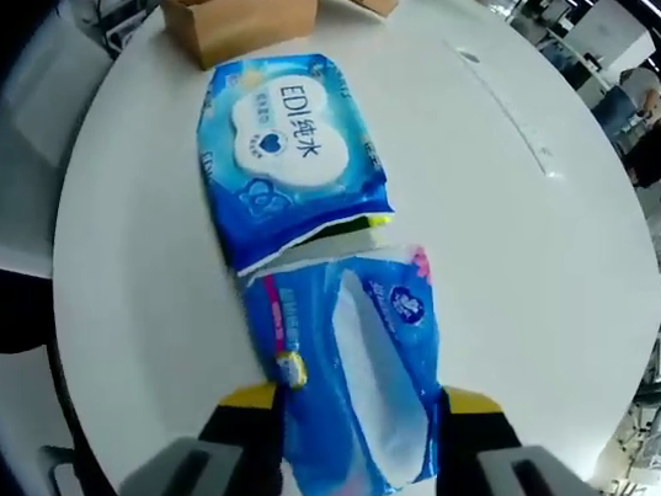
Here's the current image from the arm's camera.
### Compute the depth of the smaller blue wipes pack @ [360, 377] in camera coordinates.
97 millimetres.

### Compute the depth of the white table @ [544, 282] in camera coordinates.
187 millimetres.

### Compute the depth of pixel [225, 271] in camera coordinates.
160 millimetres.

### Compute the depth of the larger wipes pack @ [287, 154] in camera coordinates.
153 millimetres.

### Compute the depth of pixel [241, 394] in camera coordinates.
88 millimetres.

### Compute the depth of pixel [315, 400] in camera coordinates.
96 millimetres.

